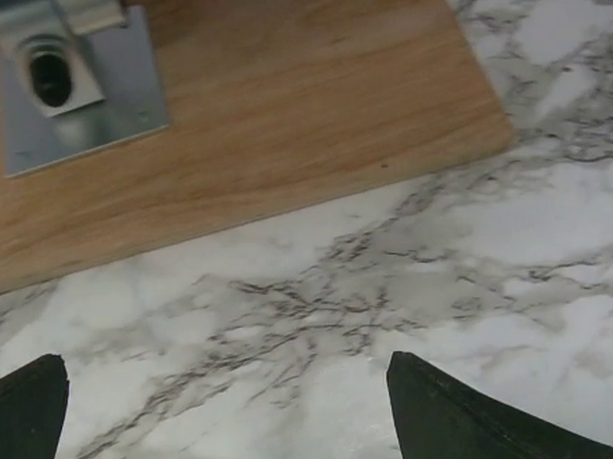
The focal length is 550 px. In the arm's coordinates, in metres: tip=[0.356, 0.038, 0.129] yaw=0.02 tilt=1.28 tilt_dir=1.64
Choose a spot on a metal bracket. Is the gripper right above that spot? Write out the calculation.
Metal bracket: pixel (80, 83)
Where the gripper would land: (281, 432)
Offset right in the picture ≈ -0.096 m
Offset up in the picture ≈ 0.183 m
Picture right, in the arm's axes = (cos(yaw), sin(yaw)) = (cos(0.02), sin(0.02)) = (1.000, 0.020)
Picture up, in the arm's axes = (-sin(yaw), cos(yaw)) = (-0.020, 1.000)
Move = offset right × picture right + offset up × picture up = -0.096 × (1.000, 0.020) + 0.183 × (-0.020, 1.000) = (-0.100, 0.181) m
New position = tip + move = (0.356, 0.038) + (-0.100, 0.181) = (0.256, 0.219) m
Length of the move = √((-0.100)² + 0.181²) = 0.207 m
Lined up (within 0.02 m)? 0.207 ≥ 0.02, so no
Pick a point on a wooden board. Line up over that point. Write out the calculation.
Wooden board: pixel (323, 80)
Where the gripper would land: (281, 432)
Offset right in the picture ≈ 0.034 m
Offset up in the picture ≈ 0.188 m
Picture right, in the arm's axes = (cos(yaw), sin(yaw)) = (cos(0.02), sin(0.02)) = (1.000, 0.020)
Picture up, in the arm's axes = (-sin(yaw), cos(yaw)) = (-0.020, 1.000)
Move = offset right × picture right + offset up × picture up = 0.034 × (1.000, 0.020) + 0.188 × (-0.020, 1.000) = (0.030, 0.189) m
New position = tip + move = (0.356, 0.038) + (0.030, 0.189) = (0.386, 0.227) m
Length of the move = √(0.030² + 0.189²) = 0.191 m
Lined up already (within 0.02 m)? 0.191 ≥ 0.02, so no
